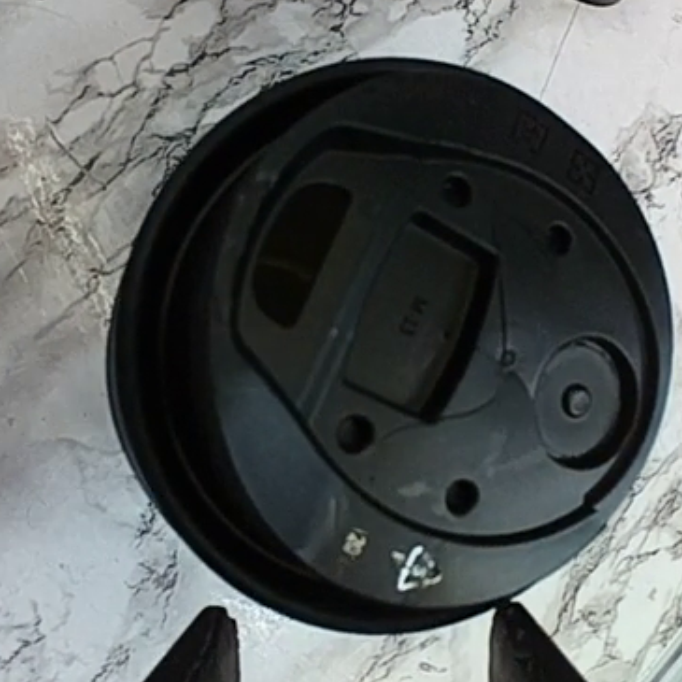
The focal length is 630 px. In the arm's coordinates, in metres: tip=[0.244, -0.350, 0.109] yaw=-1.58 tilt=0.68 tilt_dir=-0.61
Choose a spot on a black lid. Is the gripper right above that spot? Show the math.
Black lid: at (389, 339)
Spot straight below the gripper: (227, 517)
Gap right in the image ≈ -0.005 m, ignoring height (the point only appears right of the landing spot because of the viewpoint)
Gap up in the image ≈ 0.047 m
Image right, in the arm's axes = (cos(yaw), sin(yaw)) = (cos(-1.58), sin(-1.58)) = (-0.009, -1.000)
Image up, in the arm's axes = (-sin(yaw), cos(yaw)) = (1.000, -0.009)
Move = gap right × image right + gap up × image up = -0.005 × (-0.009, -1.000) + 0.047 × (1.000, -0.009) = (0.047, 0.005) m
New position = tip + move = (0.244, -0.350) + (0.047, 0.005) = (0.291, -0.345) m
Distance to move = √(0.047² + 0.005²) = 0.047 m
Lined up (within 0.02 m)? 0.047 ≥ 0.02, so no
